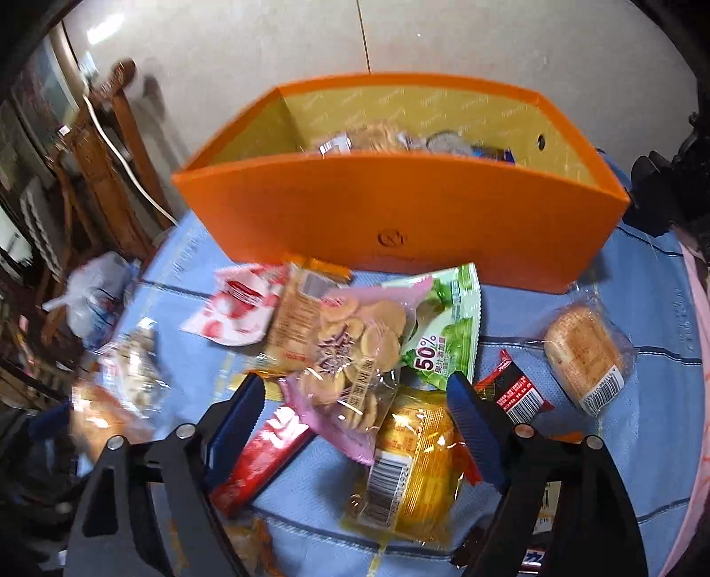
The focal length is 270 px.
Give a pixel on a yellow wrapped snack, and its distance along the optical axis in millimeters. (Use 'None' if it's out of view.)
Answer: (412, 461), 127 millimeters
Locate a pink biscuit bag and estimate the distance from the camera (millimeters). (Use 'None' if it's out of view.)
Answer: (355, 355), 145 millimeters
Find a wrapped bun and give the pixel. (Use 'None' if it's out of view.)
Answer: (585, 355)
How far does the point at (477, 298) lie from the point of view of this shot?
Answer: approximately 171 millimeters
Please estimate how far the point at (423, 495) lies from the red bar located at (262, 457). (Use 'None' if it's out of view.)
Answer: approximately 109 millimeters
